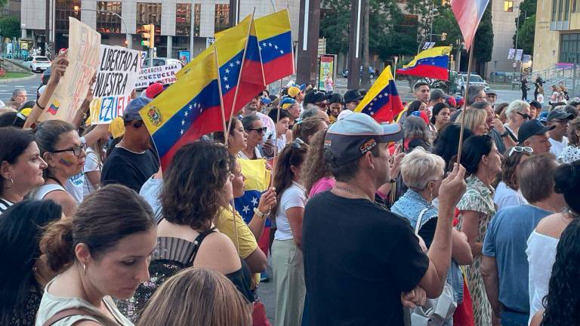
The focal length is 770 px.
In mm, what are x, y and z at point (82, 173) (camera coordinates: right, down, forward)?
(-1625, 86, 6074)

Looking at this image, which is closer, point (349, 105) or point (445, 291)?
point (445, 291)

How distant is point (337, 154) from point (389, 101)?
5816 millimetres

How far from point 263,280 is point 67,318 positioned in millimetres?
5985

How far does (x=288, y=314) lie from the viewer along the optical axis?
19.0ft

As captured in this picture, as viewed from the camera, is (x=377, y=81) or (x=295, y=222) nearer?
(x=295, y=222)

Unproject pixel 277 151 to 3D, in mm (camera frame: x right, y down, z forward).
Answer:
(-148, -139, 9195)

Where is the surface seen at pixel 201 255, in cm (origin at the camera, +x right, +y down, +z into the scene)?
(-40, 42, 353)

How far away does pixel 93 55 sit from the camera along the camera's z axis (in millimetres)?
6641

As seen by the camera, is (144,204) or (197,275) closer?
(197,275)

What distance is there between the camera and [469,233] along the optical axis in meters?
4.97

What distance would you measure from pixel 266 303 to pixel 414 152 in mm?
3149

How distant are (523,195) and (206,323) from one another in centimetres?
303

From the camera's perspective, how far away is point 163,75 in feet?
38.4

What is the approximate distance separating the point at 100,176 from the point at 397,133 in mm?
3649

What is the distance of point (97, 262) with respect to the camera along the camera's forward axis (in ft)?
8.69

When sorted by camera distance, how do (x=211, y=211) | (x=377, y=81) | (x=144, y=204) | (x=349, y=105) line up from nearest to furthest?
(x=144, y=204) → (x=211, y=211) → (x=377, y=81) → (x=349, y=105)

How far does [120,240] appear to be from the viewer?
2672 mm

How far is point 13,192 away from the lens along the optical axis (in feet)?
14.3

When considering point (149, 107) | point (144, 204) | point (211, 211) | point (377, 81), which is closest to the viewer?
point (144, 204)

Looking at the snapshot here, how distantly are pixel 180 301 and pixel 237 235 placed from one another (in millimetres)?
1963

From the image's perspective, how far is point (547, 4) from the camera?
7588 cm

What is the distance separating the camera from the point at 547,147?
8.23 m
